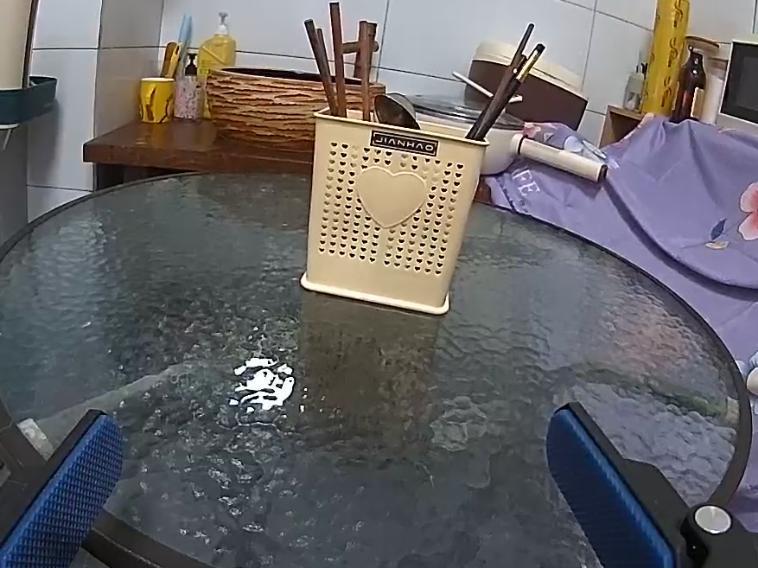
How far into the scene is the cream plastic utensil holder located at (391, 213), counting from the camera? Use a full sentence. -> From the lens, the cream plastic utensil holder located at (391, 213) is about 43.5 cm away.
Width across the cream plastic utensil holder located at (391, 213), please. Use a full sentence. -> From the image, the width of the cream plastic utensil holder located at (391, 213) is estimated at 13.1 cm.
